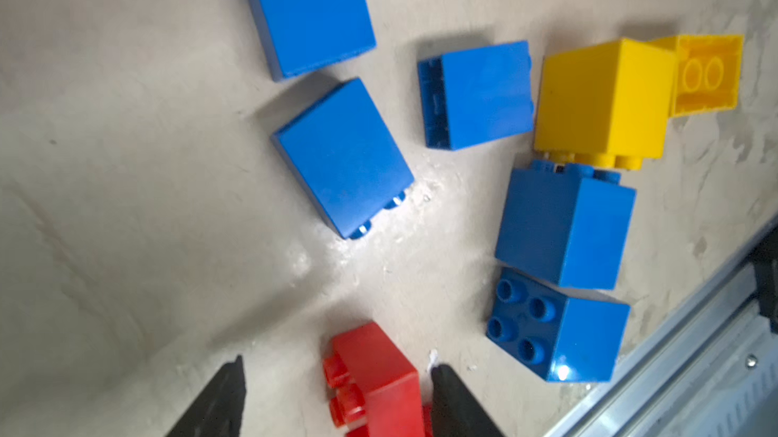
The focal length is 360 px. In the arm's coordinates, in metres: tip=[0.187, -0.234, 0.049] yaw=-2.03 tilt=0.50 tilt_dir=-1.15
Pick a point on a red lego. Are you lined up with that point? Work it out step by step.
Red lego: pixel (390, 414)
Going straight down, the gripper lands at: (303, 323)
Offset right in the image ≈ 0.020 m
Offset up in the image ≈ -0.017 m
Image right, in the arm's axes = (cos(yaw), sin(yaw)) = (cos(-2.03), sin(-2.03)) = (-0.443, -0.896)
Image up, in the arm's axes = (-sin(yaw), cos(yaw)) = (0.896, -0.443)
Move = offset right × image right + offset up × image up = 0.020 × (-0.443, -0.896) + (-0.017) × (0.896, -0.443) = (-0.024, -0.010) m
Target = tip + move = (0.187, -0.234) + (-0.024, -0.010) = (0.163, -0.244) m
Length of the move = √((-0.024)² + (-0.010)²) = 0.026 m
Lined up (within 0.02 m)? 0.026 ≥ 0.02, so no
